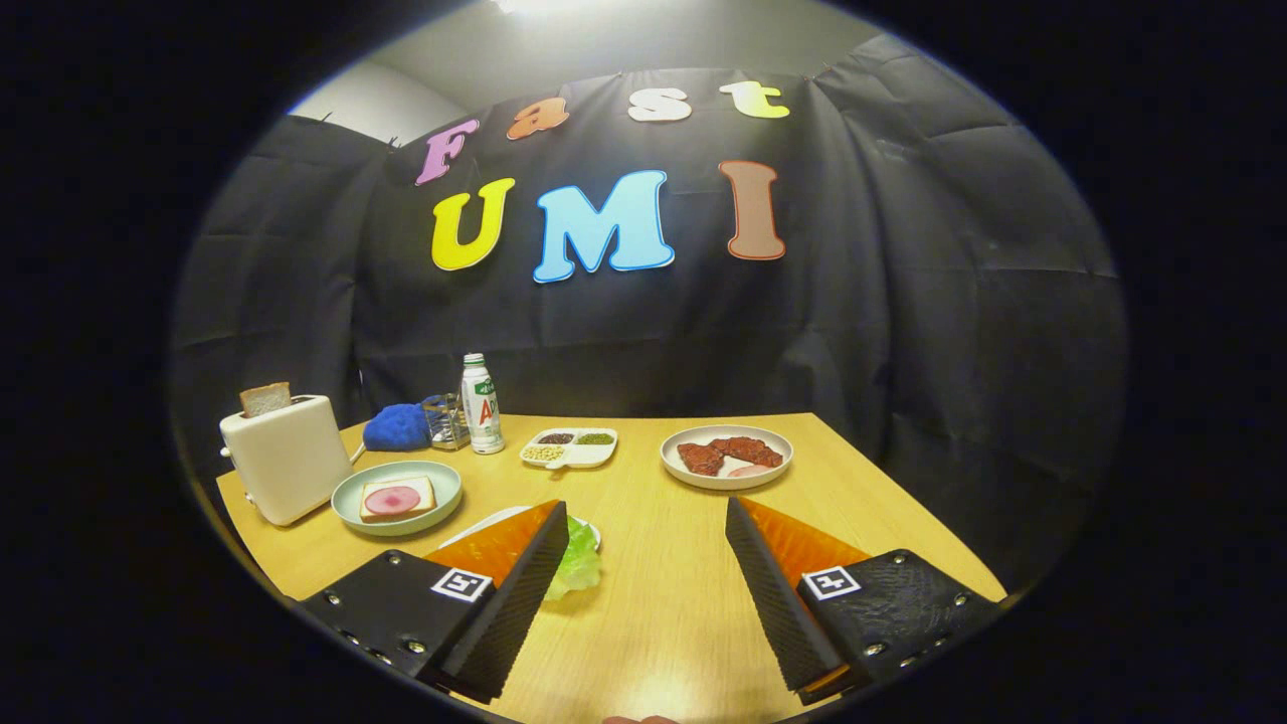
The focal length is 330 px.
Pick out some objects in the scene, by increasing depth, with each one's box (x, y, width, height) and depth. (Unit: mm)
1. brown meat slice: [678, 443, 46, 33], 469 mm
2. white plate: [661, 424, 132, 67], 479 mm
3. brown meat slice: [710, 436, 73, 32], 487 mm
4. blue cloth: [363, 403, 68, 48], 508 mm
5. white divided dish: [520, 427, 98, 43], 513 mm
6. white bottle: [462, 353, 43, 102], 525 mm
7. blue letter M: [533, 170, 142, 114], 695 mm

